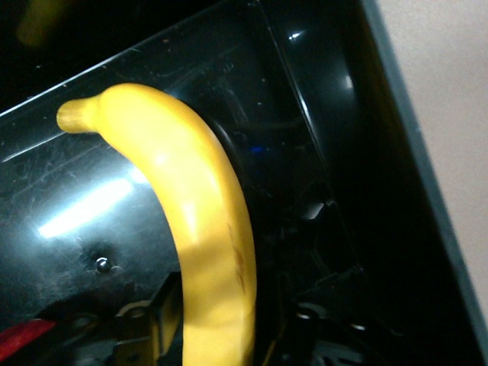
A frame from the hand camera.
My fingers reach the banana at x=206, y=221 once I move 0.3 inches left, 2.0 inches up and 1.4 inches back.
